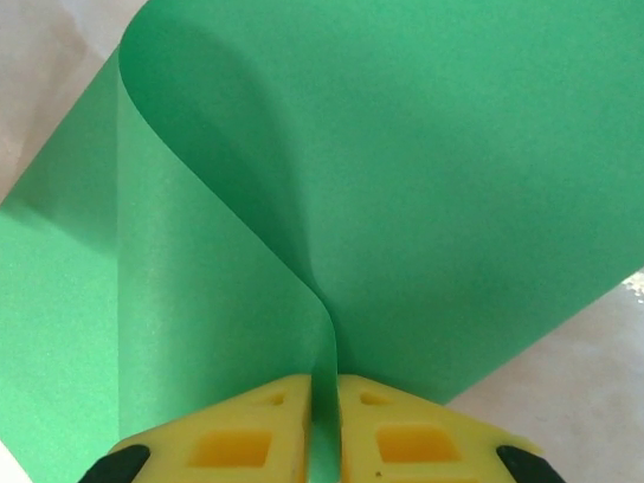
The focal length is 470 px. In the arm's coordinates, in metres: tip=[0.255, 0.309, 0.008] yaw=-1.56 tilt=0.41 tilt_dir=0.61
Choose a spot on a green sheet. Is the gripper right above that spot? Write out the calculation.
Green sheet: at (372, 154)
Spot straight below the gripper: (324, 395)
Gap right in the picture ≈ 0.010 m
Gap up in the picture ≈ 0.048 m
Picture right, in the arm's axes = (cos(yaw), sin(yaw)) = (cos(-1.56), sin(-1.56)) = (0.011, -1.000)
Picture up, in the arm's axes = (-sin(yaw), cos(yaw)) = (1.000, 0.011)
Move = gap right · picture right + gap up · picture up = 0.010 · (0.011, -1.000) + 0.048 · (1.000, 0.011) = (0.048, -0.009) m
New position = tip + move = (0.255, 0.309) + (0.048, -0.009) = (0.303, 0.300) m
Length of the move = √(0.048² + (-0.009)²) = 0.049 m
Lined up (within 0.02 m)? 0.049 ≥ 0.02, so no
